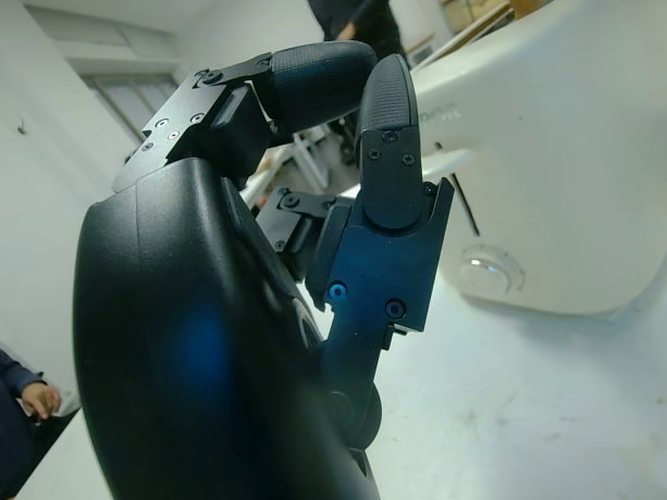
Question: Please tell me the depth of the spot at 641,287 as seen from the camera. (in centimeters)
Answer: 18.7 cm

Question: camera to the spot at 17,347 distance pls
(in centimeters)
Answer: 118.8 cm

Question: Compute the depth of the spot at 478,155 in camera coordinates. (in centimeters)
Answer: 16.4 cm

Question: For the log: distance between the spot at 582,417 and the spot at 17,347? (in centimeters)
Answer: 171.3 cm

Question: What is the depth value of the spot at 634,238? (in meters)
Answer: 0.173 m

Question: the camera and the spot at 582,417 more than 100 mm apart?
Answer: yep

